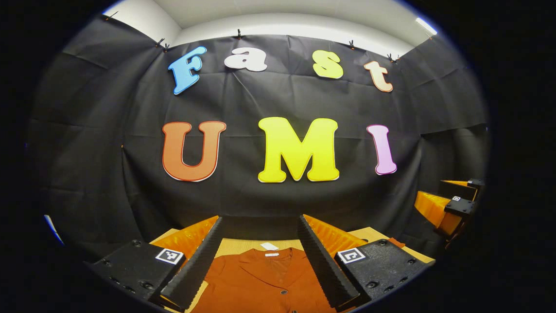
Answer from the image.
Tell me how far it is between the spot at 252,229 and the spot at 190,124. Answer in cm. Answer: That's roughly 60.7cm.
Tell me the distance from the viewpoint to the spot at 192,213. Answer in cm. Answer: Estimated at 60.0cm.
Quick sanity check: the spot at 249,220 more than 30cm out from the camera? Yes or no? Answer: Yes
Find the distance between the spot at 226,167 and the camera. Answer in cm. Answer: Approximately 61.3cm.
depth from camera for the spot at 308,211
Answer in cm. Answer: That's 63.9cm.
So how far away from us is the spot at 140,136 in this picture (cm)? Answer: Estimated at 55.7cm.
